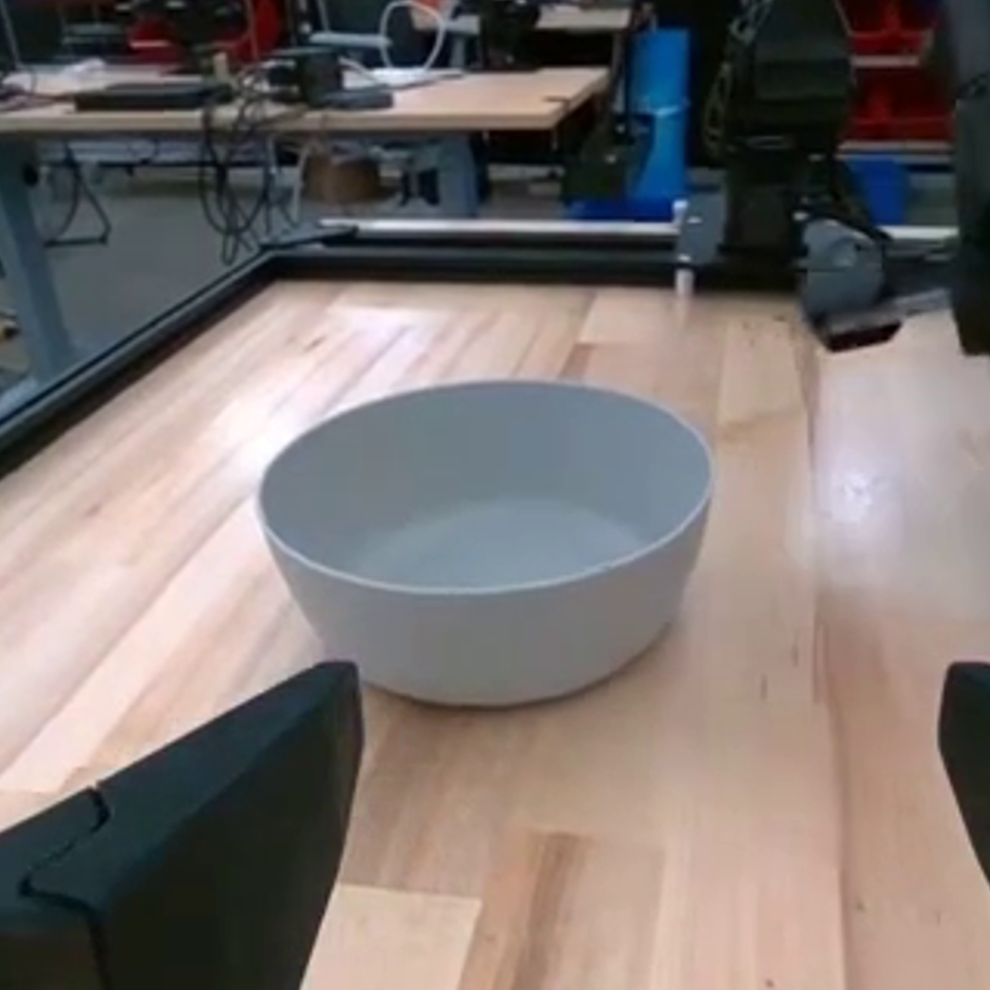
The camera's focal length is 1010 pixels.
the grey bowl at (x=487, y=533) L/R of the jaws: Left
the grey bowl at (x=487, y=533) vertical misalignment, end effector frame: 3 inches down
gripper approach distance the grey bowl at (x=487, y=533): 12 inches
